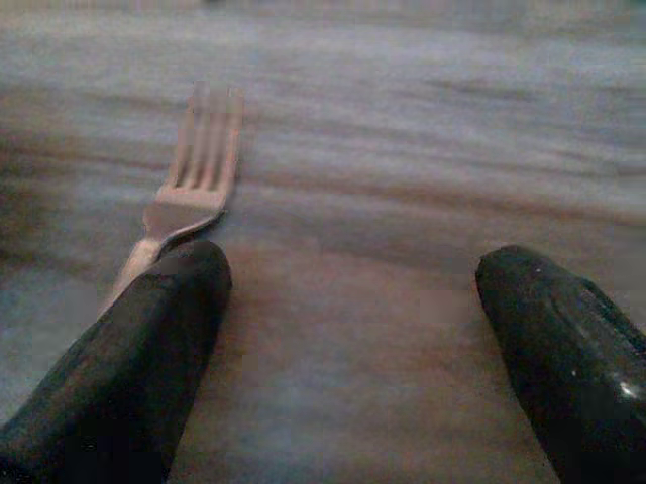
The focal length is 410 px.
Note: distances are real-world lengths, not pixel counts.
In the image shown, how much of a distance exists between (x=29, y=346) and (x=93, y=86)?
11.8 cm

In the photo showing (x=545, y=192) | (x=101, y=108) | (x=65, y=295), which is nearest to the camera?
(x=65, y=295)

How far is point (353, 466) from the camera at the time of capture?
77 mm

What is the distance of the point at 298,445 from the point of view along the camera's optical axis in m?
0.080

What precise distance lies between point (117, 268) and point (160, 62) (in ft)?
0.378

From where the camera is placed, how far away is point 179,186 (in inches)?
4.99

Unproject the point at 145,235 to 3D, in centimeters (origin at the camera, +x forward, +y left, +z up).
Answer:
(11.4, 4.9, 0.0)

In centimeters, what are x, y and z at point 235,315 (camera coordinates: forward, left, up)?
(9.9, 2.1, -2.0)

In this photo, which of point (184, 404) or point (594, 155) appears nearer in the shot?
point (184, 404)

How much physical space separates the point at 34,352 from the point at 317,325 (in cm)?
6.5

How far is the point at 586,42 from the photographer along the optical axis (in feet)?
0.620

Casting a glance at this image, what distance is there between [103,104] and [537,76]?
178 mm

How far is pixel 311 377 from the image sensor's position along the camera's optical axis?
89 millimetres

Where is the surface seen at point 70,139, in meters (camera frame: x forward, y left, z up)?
(0.143, 0.089, 0.033)

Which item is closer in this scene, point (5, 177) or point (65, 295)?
point (65, 295)

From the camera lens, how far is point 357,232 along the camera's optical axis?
0.380 feet

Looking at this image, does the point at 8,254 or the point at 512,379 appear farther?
the point at 8,254

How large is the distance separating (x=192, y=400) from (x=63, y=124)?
124 mm

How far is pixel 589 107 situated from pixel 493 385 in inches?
4.95

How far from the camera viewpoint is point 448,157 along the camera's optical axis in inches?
5.38

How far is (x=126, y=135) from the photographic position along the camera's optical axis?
0.144 metres

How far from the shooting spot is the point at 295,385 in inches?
3.45

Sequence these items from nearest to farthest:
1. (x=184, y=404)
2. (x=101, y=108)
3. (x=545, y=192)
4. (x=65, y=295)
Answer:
(x=184, y=404) < (x=65, y=295) < (x=545, y=192) < (x=101, y=108)
